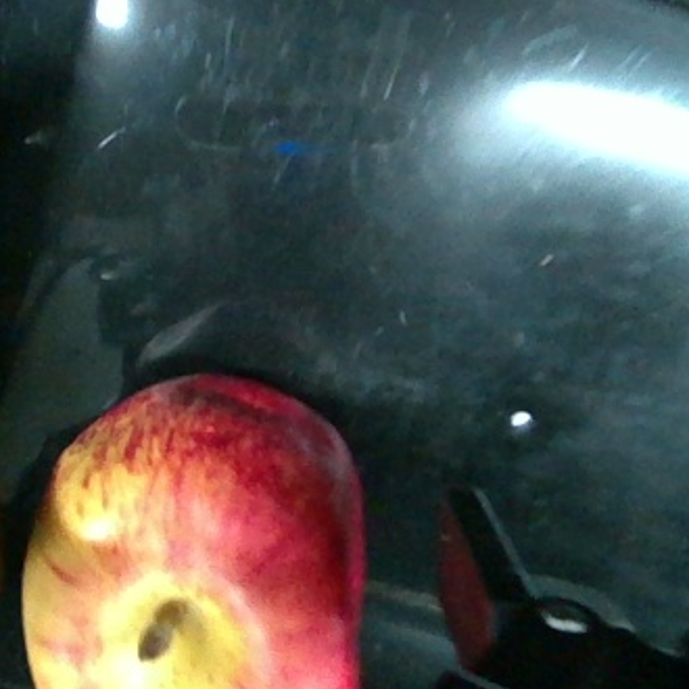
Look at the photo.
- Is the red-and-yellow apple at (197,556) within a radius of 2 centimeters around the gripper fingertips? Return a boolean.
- False
